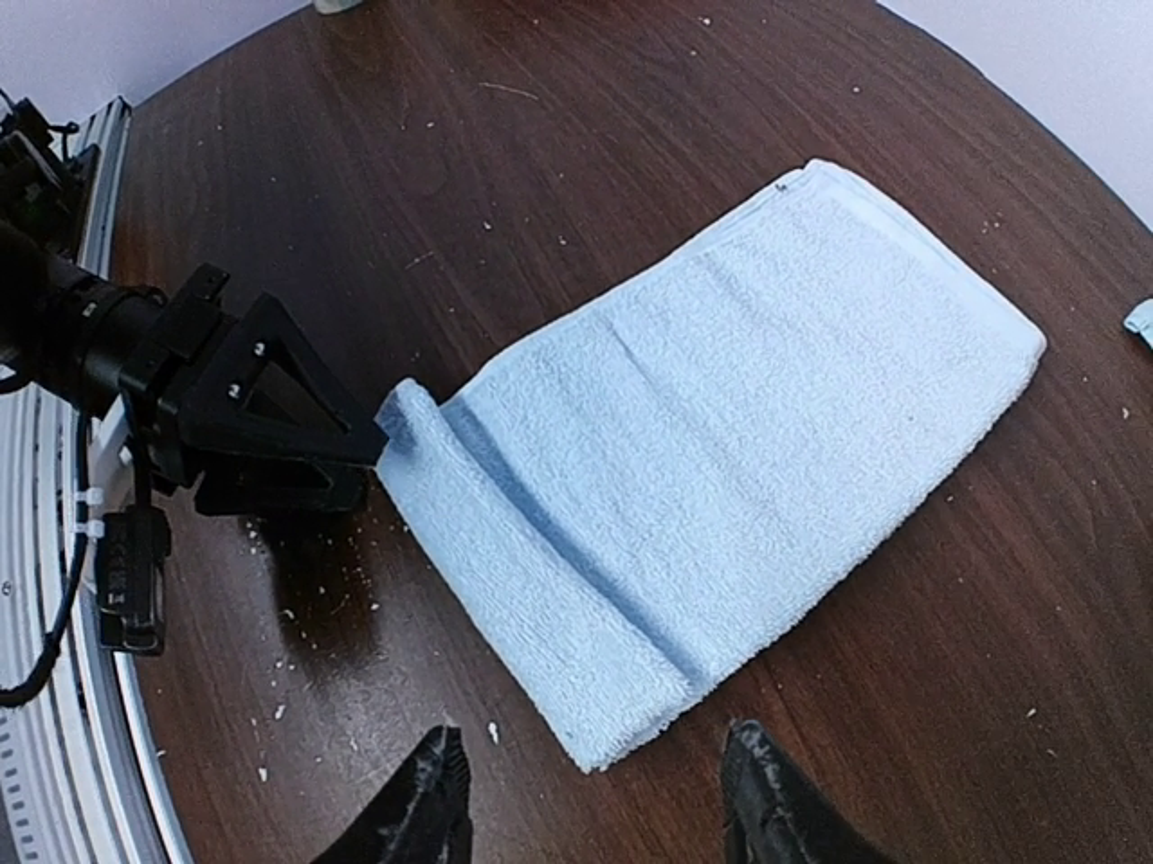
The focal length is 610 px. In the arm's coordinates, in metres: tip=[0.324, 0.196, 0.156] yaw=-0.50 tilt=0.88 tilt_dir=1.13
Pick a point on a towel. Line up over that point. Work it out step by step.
Towel: at (654, 477)
Where the gripper would land: (621, 730)
Gap right in the picture ≈ 0.017 m
Gap up in the picture ≈ 0.100 m
Picture right, in the arm's axes = (cos(yaw), sin(yaw)) = (cos(-0.50), sin(-0.50)) = (0.878, -0.479)
Picture up, in the arm's axes = (-sin(yaw), cos(yaw)) = (0.479, 0.878)
Move = gap right × picture right + gap up × picture up = 0.017 × (0.878, -0.479) + 0.100 × (0.479, 0.878) = (0.063, 0.080) m
New position = tip + move = (0.324, 0.196) + (0.063, 0.080) = (0.387, 0.276) m
Distance to move = √(0.063² + 0.080²) = 0.102 m
Lined up before moving (within 0.02 m)? 0.102 ≥ 0.02, so no
